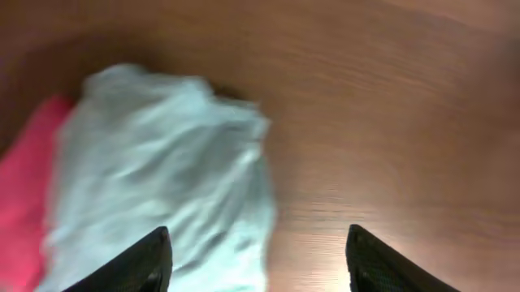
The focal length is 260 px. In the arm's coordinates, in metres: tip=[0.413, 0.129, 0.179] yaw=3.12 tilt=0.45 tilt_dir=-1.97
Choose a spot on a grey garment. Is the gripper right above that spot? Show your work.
Grey garment: pixel (161, 163)
Spot straight below the gripper: (233, 182)
Error right in the picture ≈ -0.053 m
Error up in the picture ≈ 0.017 m
Picture right, in the arm's axes = (cos(yaw), sin(yaw)) = (cos(3.12), sin(3.12)) = (-1.000, 0.022)
Picture up, in the arm's axes = (-sin(yaw), cos(yaw)) = (-0.022, -1.000)
Move = error right × picture right + error up × picture up = -0.053 × (-1.000, 0.022) + 0.017 × (-0.022, -1.000) = (0.053, -0.018) m
Goal = tip + move = (0.413, 0.129) + (0.053, -0.018) = (0.466, 0.111) m
Distance to move = √(0.053² + (-0.018)²) = 0.056 m
Lined up (within 0.02 m)? 0.056 ≥ 0.02, so no
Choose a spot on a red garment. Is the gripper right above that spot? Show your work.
Red garment: pixel (26, 163)
Spot straight below the gripper: (233, 182)
Error right in the picture ≈ -0.158 m
Error up in the picture ≈ 0.015 m
Picture right, in the arm's axes = (cos(yaw), sin(yaw)) = (cos(3.12), sin(3.12)) = (-1.000, 0.022)
Picture up, in the arm's axes = (-sin(yaw), cos(yaw)) = (-0.022, -1.000)
Move = error right × picture right + error up × picture up = -0.158 × (-1.000, 0.022) + 0.015 × (-0.022, -1.000) = (0.158, -0.018) m
Goal = tip + move = (0.413, 0.129) + (0.158, -0.018) = (0.571, 0.111) m
Distance to move = √(0.158² + (-0.018)²) = 0.159 m
Lined up (within 0.02 m)? 0.159 ≥ 0.02, so no
